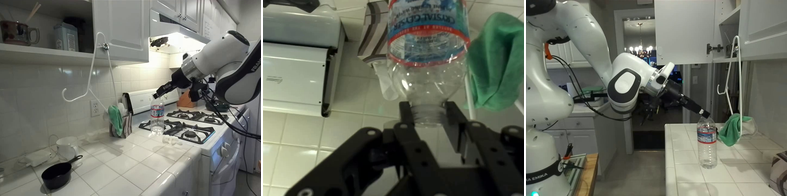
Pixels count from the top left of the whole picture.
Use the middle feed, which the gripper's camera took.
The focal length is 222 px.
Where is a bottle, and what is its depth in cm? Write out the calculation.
Location: (428, 12)
Opposite edges: (387, 51), (466, 52)
Apparent span = sqrt((466 - 387)^2 + (52 - 51)^2) = 79 px
Actual span ≈ 5.7 cm
Distance = focal length * actual span / apparent span = 222 * 5.7 / 79 = 16.0 cm
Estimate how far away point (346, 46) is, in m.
0.695
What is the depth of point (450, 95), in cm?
15.7
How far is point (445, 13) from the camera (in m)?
0.153
